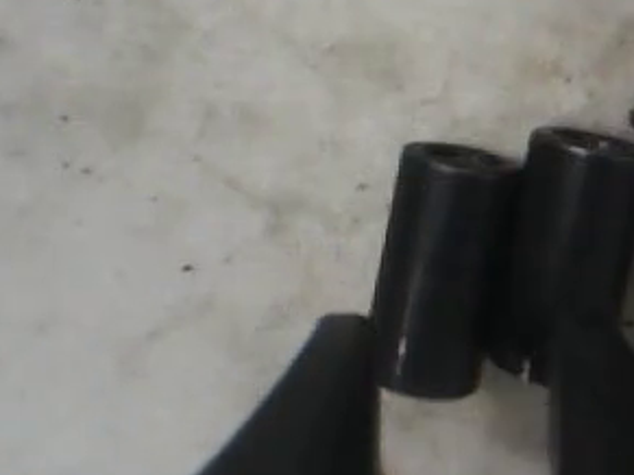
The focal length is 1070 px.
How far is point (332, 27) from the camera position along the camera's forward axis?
0.16m

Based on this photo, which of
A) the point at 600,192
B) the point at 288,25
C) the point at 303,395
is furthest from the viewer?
the point at 288,25

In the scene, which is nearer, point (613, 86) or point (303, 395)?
point (303, 395)

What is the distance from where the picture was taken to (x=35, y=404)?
0.19m

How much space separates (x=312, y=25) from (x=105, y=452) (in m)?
0.08

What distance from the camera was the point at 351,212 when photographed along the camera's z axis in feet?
0.55

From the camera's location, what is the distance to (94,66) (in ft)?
0.58

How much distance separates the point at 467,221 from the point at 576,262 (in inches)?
0.62

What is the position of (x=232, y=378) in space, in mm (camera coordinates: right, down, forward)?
(-13, 22, 179)

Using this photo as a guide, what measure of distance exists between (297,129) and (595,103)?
0.05m

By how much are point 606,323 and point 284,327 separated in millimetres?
72

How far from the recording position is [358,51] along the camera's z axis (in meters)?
0.16

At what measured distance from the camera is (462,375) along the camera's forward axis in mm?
154

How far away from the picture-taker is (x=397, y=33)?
0.16m

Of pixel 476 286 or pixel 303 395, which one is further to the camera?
pixel 476 286

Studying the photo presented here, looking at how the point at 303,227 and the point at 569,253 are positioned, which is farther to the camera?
the point at 303,227

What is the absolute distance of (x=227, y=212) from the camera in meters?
0.17

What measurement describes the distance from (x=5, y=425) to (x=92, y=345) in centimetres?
2.1

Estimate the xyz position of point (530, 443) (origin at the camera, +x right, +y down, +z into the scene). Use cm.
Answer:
(3.3, 3.1, 16.6)

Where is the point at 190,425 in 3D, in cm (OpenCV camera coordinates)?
(-2.0, 3.0, 18.3)

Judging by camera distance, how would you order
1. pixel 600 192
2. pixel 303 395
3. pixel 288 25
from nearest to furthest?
pixel 303 395 < pixel 600 192 < pixel 288 25

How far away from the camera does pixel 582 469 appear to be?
0.10 meters
